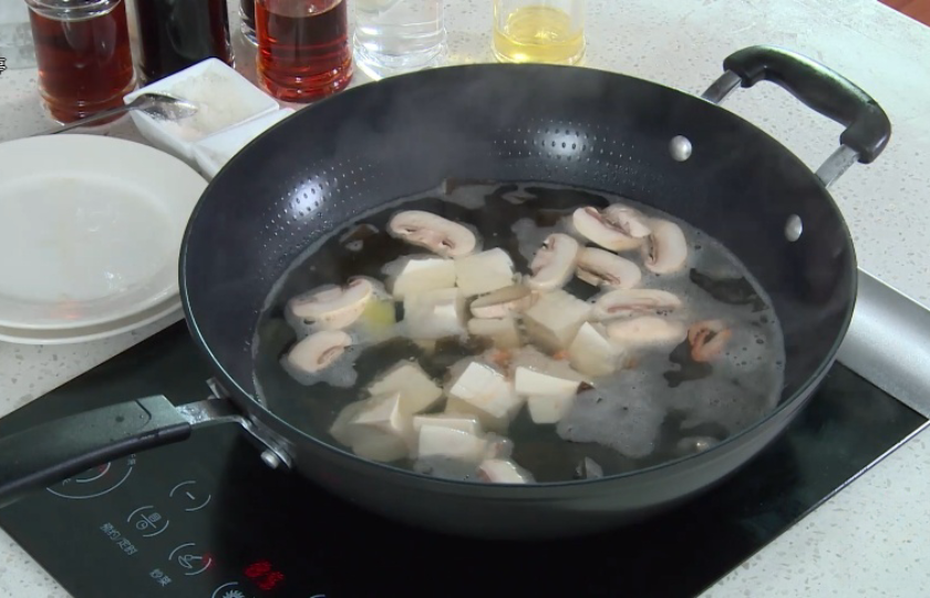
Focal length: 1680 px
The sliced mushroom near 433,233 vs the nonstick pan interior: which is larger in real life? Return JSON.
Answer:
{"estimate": "nonstick pan interior"}
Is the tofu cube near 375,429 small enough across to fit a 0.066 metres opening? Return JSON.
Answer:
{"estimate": true}
